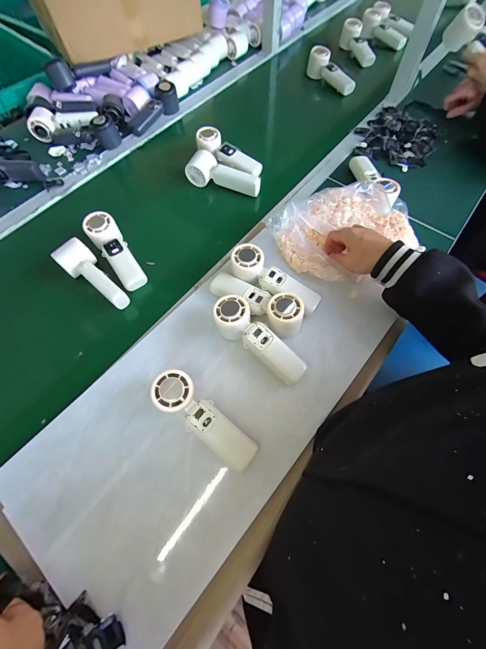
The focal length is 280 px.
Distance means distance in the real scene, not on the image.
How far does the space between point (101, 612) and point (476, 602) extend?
1.266 ft

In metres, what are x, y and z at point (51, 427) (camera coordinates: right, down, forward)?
(-0.276, 0.148, 0.402)

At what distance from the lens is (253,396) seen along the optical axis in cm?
42.2

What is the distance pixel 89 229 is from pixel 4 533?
0.472 m

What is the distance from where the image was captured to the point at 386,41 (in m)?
0.916

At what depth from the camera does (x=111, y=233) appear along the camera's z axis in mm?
528

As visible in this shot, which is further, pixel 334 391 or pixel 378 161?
pixel 378 161

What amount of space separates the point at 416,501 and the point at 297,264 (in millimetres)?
402

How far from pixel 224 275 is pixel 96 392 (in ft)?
0.906

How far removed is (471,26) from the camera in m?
0.593

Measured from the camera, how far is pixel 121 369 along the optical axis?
1.451 ft

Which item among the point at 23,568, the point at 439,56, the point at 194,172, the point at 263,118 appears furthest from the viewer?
the point at 263,118

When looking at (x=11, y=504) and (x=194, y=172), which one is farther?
(x=194, y=172)

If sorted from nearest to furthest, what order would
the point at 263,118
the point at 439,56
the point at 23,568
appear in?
the point at 23,568, the point at 439,56, the point at 263,118

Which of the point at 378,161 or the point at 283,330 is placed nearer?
the point at 283,330

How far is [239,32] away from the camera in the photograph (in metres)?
0.863

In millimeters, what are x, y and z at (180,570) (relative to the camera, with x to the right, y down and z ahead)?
(-76, 300, 340)

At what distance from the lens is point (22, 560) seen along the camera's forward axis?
0.344 meters

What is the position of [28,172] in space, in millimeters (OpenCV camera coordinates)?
(-481, -340, 624)

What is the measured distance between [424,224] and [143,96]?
2.461ft

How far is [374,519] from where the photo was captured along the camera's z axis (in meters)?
0.190

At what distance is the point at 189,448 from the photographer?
0.384 metres

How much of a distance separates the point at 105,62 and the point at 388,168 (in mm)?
815
